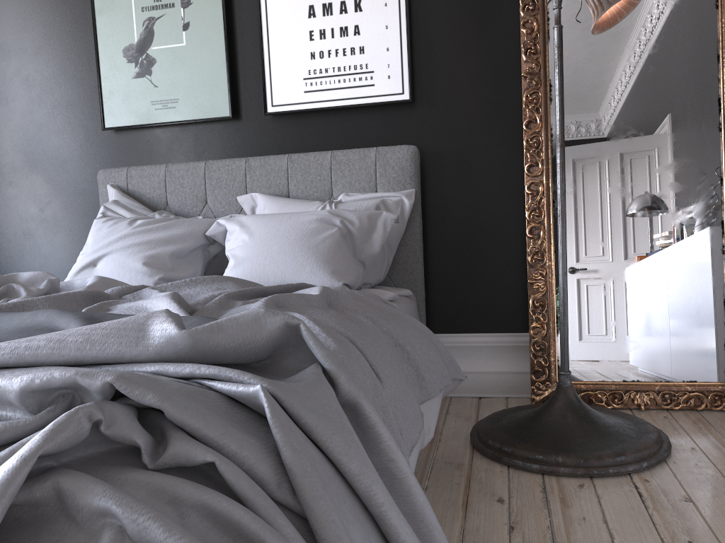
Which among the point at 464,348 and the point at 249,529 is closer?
the point at 249,529

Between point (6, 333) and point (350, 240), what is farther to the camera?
point (350, 240)

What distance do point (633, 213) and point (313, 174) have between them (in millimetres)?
1542

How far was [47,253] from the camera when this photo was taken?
3754mm

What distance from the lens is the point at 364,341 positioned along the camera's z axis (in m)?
1.80

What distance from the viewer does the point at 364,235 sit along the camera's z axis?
9.10 ft

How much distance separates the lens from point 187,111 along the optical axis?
341cm

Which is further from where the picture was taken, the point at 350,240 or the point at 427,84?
the point at 427,84

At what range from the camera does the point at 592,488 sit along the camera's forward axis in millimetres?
2097

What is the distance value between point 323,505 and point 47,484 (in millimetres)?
346

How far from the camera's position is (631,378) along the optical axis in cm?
291

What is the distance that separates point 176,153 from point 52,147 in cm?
80

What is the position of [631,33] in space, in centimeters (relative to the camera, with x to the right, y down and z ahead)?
(124, -115, 289)

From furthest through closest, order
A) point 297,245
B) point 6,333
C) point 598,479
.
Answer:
point 297,245 > point 598,479 > point 6,333

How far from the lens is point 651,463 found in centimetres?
222

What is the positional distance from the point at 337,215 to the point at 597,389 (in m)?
1.45

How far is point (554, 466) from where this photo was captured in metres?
2.22

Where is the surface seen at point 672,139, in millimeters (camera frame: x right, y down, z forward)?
(1414, -658, 2858)

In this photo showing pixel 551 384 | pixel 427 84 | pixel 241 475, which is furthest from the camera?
pixel 427 84

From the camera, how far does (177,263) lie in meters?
2.86

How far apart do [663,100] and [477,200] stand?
0.95m

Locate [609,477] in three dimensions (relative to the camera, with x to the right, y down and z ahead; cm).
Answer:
(86, 67, 218)

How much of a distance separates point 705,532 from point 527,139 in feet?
6.07
